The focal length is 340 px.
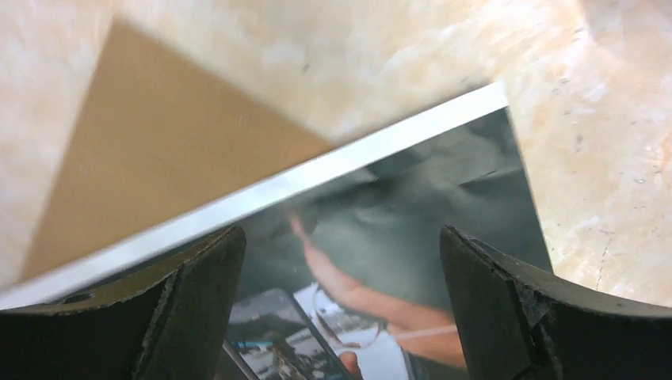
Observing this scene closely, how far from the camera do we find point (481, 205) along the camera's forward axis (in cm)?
22.5

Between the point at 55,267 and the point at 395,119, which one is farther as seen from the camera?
the point at 55,267

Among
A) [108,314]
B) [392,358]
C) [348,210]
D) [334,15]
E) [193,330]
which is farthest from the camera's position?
[392,358]

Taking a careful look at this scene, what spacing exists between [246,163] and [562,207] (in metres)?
0.210

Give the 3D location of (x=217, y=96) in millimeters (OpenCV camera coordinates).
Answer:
(-75, -56, 206)

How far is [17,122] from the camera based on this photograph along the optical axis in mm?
214

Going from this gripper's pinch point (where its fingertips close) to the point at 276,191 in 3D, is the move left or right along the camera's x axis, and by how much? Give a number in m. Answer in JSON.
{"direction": "left", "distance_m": 0.043}

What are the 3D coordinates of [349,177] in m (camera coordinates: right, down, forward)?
(0.005, -0.008, 0.221)

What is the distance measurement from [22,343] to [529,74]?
0.785ft

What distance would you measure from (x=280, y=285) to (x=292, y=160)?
91mm

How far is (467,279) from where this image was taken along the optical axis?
11.7 centimetres

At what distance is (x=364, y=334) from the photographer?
25.5 centimetres

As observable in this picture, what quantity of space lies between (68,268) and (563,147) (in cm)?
34.6

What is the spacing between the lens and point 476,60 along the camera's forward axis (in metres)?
0.201

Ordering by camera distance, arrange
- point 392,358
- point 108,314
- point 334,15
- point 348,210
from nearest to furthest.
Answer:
point 108,314 < point 334,15 < point 348,210 < point 392,358

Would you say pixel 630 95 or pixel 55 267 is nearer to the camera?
pixel 630 95

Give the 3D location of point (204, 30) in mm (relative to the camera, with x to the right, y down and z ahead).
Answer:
(-80, -93, 198)

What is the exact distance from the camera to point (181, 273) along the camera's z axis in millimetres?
92

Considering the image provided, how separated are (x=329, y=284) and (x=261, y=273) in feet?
0.159

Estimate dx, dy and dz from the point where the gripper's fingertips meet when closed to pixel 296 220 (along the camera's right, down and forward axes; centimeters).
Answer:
(-3.0, 0.1, 8.0)

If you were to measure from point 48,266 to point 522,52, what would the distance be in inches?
13.57

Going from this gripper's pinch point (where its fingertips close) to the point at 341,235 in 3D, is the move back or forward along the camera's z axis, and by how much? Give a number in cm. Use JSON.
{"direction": "forward", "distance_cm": 8.3}

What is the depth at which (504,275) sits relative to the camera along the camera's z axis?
0.301 ft

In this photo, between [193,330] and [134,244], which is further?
[134,244]

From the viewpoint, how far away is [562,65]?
201mm

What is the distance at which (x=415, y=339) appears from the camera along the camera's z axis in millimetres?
256

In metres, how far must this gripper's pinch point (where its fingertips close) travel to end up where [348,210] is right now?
0.078
